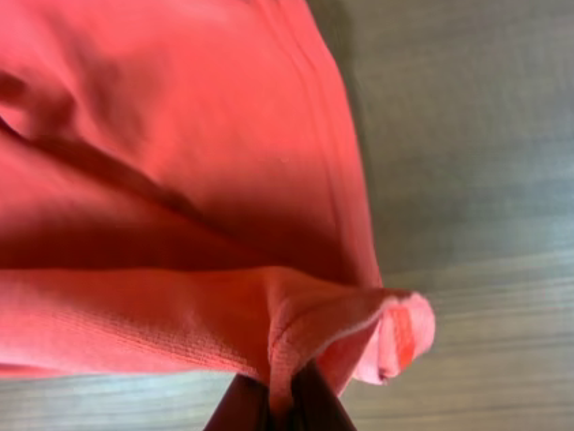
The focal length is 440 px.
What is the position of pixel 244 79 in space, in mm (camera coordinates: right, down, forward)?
(-16, -52, 170)

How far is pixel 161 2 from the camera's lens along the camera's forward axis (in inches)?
6.30

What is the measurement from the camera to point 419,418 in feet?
0.759

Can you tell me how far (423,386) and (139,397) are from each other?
0.532 ft

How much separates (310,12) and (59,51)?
0.101 m

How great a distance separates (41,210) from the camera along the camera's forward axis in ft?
0.682

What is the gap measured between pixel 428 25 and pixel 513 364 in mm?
157

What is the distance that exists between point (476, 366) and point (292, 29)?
6.81 inches

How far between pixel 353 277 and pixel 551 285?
0.275ft

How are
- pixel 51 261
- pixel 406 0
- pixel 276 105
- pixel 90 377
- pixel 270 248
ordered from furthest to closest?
pixel 90 377, pixel 51 261, pixel 270 248, pixel 276 105, pixel 406 0

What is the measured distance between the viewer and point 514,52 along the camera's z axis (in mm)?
152

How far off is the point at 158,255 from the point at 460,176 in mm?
133

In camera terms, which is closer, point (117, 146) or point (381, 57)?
point (381, 57)

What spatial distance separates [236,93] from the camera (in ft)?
0.565

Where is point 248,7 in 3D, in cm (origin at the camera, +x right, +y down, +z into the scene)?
(-1.4, -7.4, 15.5)

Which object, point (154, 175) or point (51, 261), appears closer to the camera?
point (154, 175)

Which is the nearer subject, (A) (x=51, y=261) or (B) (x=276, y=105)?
(B) (x=276, y=105)

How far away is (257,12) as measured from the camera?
15.5cm

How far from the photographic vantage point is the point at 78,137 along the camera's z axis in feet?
0.621

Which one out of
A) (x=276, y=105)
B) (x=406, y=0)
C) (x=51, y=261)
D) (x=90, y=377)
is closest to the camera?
(x=406, y=0)

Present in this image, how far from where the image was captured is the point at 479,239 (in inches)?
7.23

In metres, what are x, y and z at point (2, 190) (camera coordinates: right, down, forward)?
(-0.135, -0.012, 0.208)

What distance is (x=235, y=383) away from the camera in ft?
0.243
